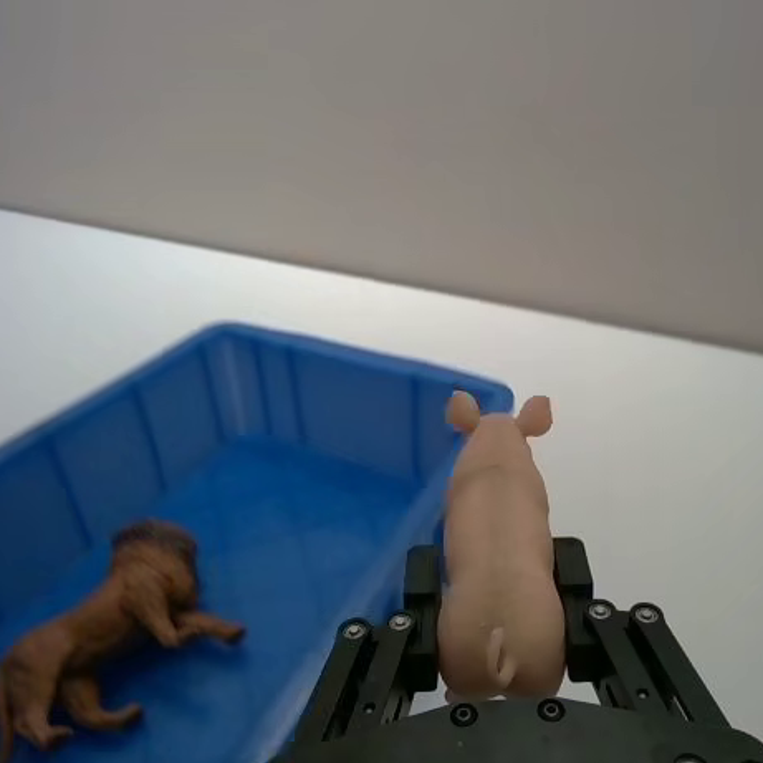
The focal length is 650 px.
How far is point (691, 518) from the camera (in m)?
0.345
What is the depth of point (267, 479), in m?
0.358
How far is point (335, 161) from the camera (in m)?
0.561
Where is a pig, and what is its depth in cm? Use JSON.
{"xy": [500, 628], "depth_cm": 13.7}
